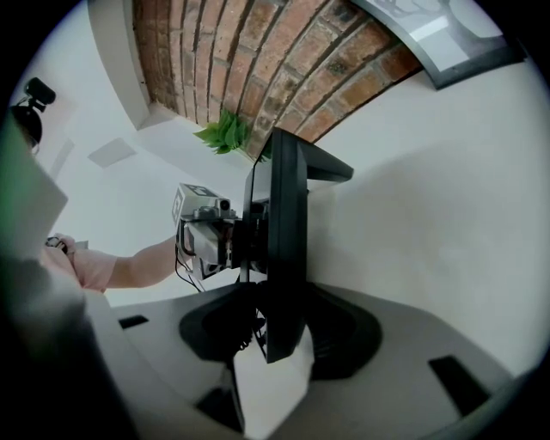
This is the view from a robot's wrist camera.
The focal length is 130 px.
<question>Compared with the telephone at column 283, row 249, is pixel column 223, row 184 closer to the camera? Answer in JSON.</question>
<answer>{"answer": false}</answer>
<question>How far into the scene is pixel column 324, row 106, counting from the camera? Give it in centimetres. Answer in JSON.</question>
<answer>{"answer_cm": 22.9}</answer>
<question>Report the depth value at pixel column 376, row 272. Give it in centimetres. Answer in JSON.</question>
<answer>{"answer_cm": 11.9}</answer>
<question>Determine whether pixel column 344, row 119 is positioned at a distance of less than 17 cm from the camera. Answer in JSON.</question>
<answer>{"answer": false}</answer>
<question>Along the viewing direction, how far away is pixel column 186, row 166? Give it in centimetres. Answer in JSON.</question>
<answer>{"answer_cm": 41.3}</answer>
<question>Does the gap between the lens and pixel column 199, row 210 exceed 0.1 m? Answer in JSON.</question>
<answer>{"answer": true}</answer>
